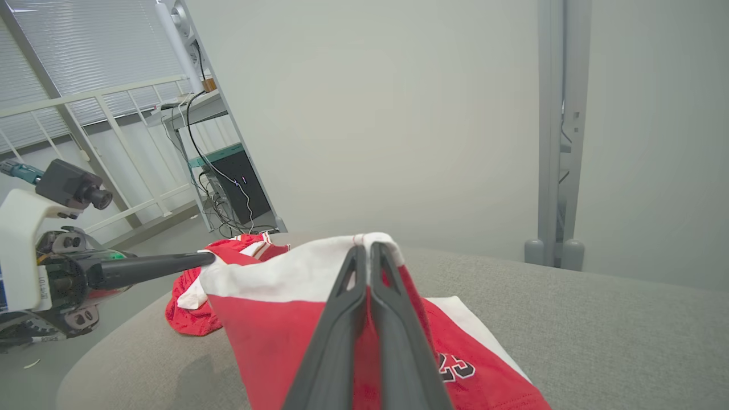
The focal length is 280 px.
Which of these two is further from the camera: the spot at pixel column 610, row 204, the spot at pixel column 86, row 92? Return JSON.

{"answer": "spot at pixel column 86, row 92"}

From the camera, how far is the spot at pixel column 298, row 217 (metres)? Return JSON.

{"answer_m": 1.085}

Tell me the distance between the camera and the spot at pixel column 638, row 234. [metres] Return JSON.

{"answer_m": 0.490}

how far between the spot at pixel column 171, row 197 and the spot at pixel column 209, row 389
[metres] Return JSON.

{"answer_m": 2.422}

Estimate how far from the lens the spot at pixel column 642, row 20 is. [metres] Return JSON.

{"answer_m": 0.369}

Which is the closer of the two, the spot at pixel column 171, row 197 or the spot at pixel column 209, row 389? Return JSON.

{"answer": "spot at pixel column 209, row 389"}

